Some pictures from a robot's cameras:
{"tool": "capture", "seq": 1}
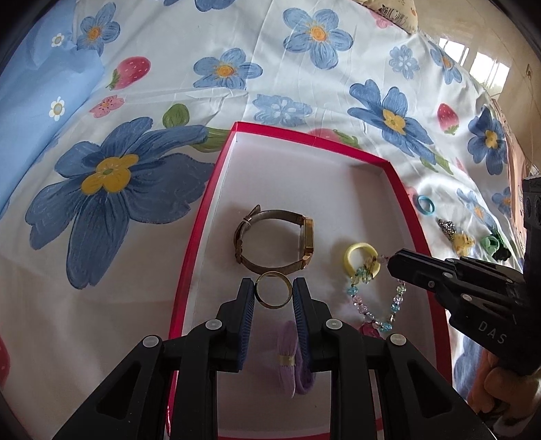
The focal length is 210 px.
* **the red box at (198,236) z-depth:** 6 in.
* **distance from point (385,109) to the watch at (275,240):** 20 in.
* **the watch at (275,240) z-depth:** 7 in.
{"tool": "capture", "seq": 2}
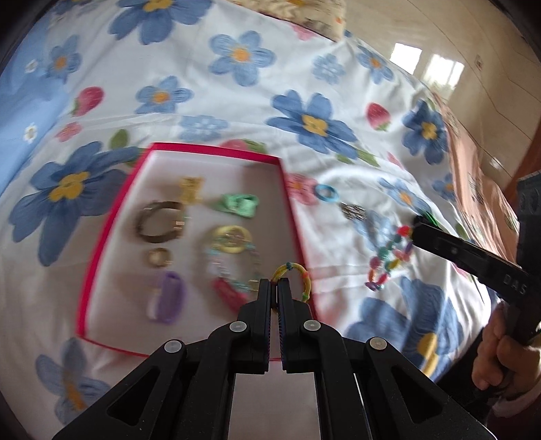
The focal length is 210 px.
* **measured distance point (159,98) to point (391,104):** 31 in.
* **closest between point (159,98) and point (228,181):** Point (228,181).
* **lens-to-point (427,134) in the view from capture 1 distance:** 19 in.
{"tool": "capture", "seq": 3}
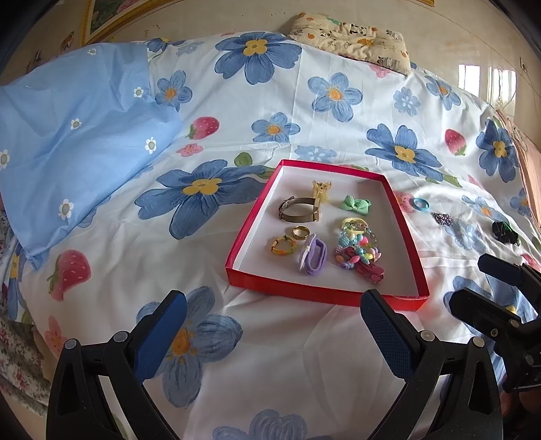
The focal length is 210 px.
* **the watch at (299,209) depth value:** 14 in.
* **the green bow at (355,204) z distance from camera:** 14 in.
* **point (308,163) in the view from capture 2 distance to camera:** 18 in.
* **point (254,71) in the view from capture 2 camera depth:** 19 in.
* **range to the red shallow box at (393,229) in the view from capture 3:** 12 in.
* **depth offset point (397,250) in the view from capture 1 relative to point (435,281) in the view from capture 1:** 4 in.
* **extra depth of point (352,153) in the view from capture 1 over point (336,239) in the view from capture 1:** 3 in.
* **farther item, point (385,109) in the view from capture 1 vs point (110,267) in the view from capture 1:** Point (385,109) in the view from capture 1.
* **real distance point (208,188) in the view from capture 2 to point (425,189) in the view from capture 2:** 30 in.
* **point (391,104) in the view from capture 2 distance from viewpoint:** 26 in.
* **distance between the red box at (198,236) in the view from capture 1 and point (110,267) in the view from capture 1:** 4 in.
